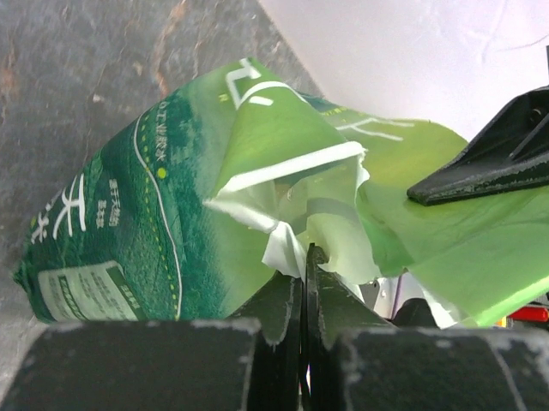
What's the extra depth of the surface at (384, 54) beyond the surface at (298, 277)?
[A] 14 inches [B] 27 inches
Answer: [A] 14 inches
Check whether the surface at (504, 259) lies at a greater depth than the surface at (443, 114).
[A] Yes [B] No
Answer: [B] No
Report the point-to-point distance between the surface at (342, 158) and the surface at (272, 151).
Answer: 1 inch.
